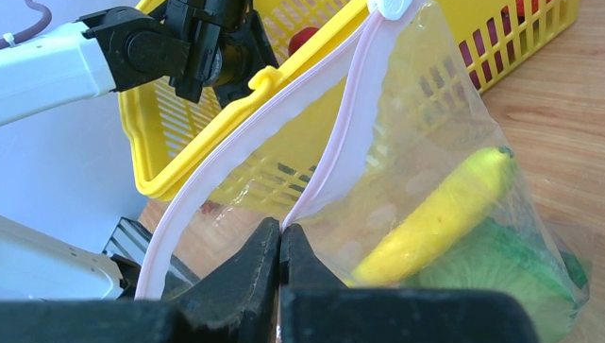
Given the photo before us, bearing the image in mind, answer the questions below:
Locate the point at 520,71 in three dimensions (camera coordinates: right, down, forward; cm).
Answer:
(23.9, -11.0, 44.7)

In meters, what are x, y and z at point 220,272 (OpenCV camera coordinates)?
(-0.019, 0.023, 0.093)

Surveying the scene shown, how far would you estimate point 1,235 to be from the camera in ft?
1.23

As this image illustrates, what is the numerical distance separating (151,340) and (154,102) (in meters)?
0.45

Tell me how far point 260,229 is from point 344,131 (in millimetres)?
47

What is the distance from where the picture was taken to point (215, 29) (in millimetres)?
391

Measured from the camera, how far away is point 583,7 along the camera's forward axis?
17.13 inches

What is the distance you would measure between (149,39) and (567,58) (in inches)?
16.34

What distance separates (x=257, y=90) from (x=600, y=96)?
33.3 centimetres

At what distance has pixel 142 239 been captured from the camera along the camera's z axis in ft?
2.44

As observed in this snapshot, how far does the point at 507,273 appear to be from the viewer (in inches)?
10.18

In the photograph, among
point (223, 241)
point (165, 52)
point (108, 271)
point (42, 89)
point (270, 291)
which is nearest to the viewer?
point (270, 291)

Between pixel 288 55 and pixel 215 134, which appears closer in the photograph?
pixel 215 134

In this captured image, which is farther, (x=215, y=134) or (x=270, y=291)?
(x=215, y=134)

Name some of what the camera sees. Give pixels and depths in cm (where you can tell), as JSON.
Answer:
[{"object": "yellow banana", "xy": [441, 215]}, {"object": "pink zipper", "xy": [356, 116], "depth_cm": 15.1}]

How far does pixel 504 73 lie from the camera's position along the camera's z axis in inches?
17.44

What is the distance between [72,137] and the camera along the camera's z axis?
0.71 m

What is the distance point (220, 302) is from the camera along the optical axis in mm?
75
